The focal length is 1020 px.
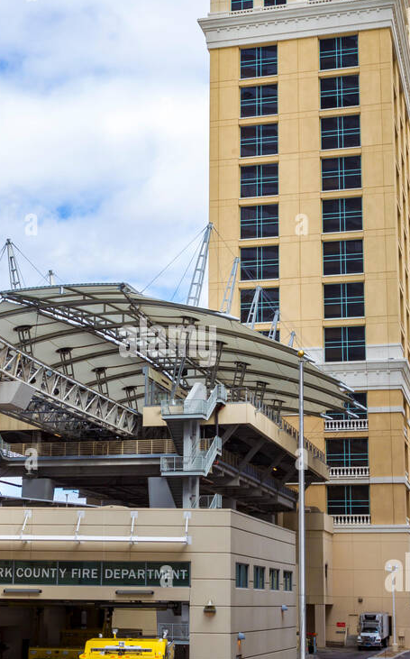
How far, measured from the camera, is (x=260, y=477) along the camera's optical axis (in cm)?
6463

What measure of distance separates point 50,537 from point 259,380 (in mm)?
29034

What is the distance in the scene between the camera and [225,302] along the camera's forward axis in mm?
71373

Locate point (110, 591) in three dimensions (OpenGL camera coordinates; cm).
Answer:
(-307, -852, -3255)

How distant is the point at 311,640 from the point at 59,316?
96.4 feet

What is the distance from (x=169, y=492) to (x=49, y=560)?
24122mm

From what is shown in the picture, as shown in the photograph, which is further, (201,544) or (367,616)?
(367,616)

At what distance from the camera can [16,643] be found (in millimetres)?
39812

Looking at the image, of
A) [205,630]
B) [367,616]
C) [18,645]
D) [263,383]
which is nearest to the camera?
[205,630]

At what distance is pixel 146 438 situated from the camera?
6375cm

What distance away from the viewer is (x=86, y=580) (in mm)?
32793

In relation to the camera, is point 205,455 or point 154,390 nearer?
point 205,455

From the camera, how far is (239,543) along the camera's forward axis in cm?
3410

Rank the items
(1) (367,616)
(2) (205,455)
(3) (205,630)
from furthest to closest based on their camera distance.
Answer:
1. (1) (367,616)
2. (2) (205,455)
3. (3) (205,630)

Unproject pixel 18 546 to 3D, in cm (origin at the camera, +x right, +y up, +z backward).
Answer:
(-611, -711, -3280)

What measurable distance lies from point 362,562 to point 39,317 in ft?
115

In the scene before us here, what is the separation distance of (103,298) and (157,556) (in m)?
16.1

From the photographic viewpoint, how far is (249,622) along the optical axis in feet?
116

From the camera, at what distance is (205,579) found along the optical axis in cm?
3220

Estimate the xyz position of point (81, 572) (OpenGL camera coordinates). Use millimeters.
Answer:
(-4045, -7971, -32830)

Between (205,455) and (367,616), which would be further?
(367,616)

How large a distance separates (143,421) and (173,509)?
24.0 meters

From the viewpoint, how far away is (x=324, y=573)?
7109cm
